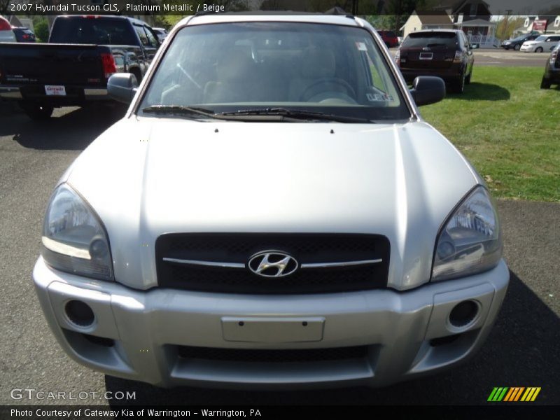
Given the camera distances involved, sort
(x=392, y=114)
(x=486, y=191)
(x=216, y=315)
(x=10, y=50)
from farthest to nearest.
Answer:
(x=10, y=50) → (x=392, y=114) → (x=486, y=191) → (x=216, y=315)

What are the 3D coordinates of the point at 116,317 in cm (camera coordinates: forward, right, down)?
(165, -60, 39)

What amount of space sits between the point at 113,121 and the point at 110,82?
18.6 ft

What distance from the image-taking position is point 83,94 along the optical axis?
720cm

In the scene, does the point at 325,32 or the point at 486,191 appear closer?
the point at 486,191

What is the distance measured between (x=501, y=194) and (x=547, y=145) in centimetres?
248

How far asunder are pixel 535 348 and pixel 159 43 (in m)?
11.1

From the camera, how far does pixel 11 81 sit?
23.7 ft

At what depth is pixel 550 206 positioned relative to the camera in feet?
14.8

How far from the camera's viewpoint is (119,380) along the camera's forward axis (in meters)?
2.25

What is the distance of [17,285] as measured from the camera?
119 inches

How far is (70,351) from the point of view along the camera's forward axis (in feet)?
6.00

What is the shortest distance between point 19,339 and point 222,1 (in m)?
37.2

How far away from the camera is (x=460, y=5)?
227 ft

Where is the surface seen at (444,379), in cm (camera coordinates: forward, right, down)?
(229, 84, 86)

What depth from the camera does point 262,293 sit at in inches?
65.8

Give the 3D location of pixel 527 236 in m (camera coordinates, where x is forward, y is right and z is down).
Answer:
(3.88, 2.14, 0.23)

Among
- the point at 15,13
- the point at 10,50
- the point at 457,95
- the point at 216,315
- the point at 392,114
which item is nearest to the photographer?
the point at 216,315

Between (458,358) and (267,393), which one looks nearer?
(458,358)

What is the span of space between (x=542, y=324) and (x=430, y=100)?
64.2 inches

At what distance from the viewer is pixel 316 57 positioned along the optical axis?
9.78 ft

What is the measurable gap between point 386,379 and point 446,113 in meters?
8.11

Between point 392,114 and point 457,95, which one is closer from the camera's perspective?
point 392,114
